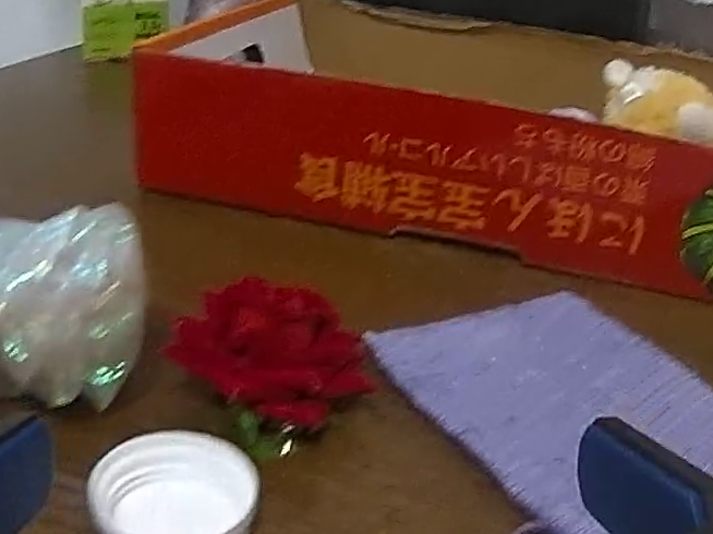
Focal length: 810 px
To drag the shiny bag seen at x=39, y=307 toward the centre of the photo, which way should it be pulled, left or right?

right

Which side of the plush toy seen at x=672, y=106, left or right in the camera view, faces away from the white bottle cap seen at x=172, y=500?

right

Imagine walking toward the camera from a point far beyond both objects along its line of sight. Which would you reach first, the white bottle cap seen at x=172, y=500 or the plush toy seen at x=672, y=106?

the plush toy

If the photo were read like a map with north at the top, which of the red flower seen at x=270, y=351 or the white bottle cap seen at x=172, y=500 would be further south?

the white bottle cap

